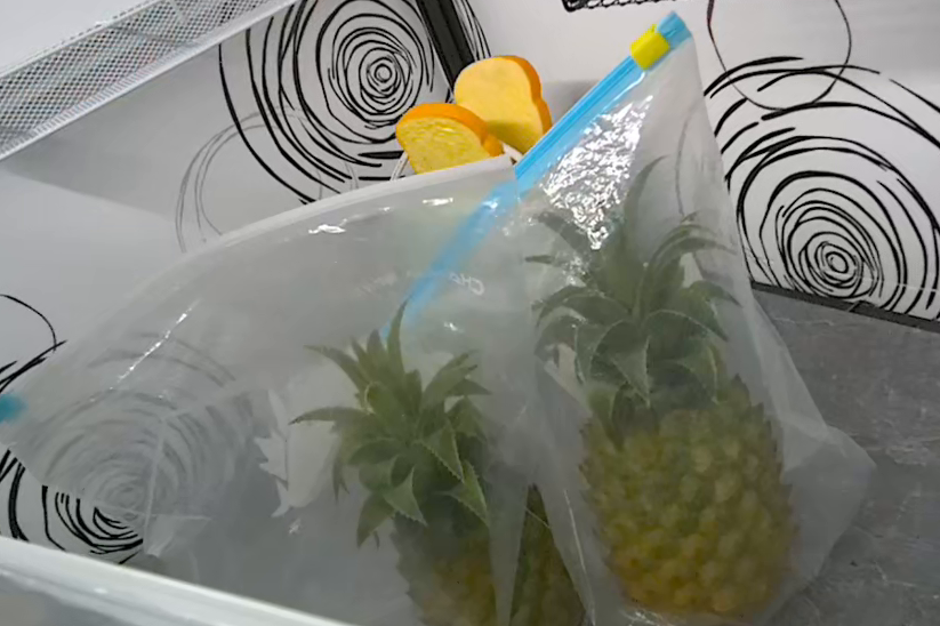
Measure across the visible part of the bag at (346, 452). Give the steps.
Real size ≈ 21.1 cm
Edges: (81, 498), (529, 421)
Size in pixels = sqrt((529 - 81)^2 + (498 - 421)^2) = 455 px
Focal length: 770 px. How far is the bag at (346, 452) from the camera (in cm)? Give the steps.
Distance = focal length * real size / size in pixels = 770 * 21.1 / 455 = 35.7 cm
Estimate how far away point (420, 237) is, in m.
0.332
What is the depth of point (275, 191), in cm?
82.6
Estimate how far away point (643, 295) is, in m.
0.345
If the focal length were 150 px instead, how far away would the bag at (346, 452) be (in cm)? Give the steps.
Distance = focal length * real size / size in pixels = 150 * 21.1 / 455 = 7.0 cm
